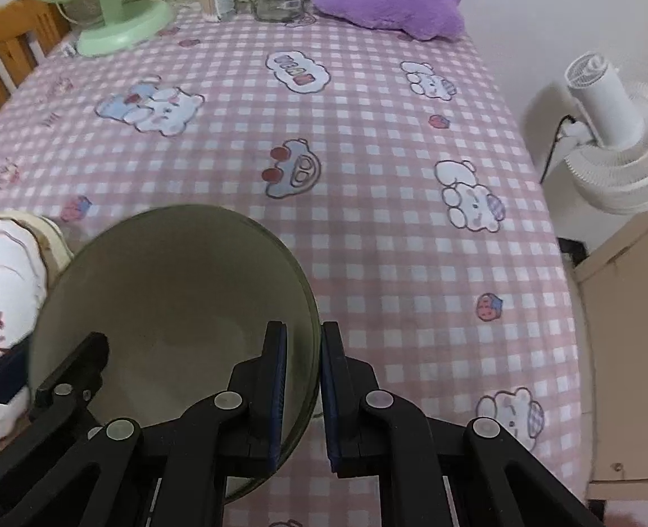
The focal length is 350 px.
In this picture, how far from the camera is the bench at [358, 130]? In mm, please. Format: JSON
Answer: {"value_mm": 309}
Pixel [199, 333] vs pixel [181, 67]: is the first one farther from the camera? Format: JSON
Answer: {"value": false}
Find the depth of pixel [433, 138]. In mm, please. Format: JSON
Answer: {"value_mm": 315}
What's the distance to pixel [270, 363] from the camera position? In mm, please. Format: JSON
Answer: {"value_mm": 98}
Range to pixel [276, 270]? In mm, please. Format: JSON
Answer: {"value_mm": 134}
Tell me the distance between the bench at [358, 130] and pixel [73, 279]. In mm, please. Format: JSON
Answer: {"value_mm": 269}
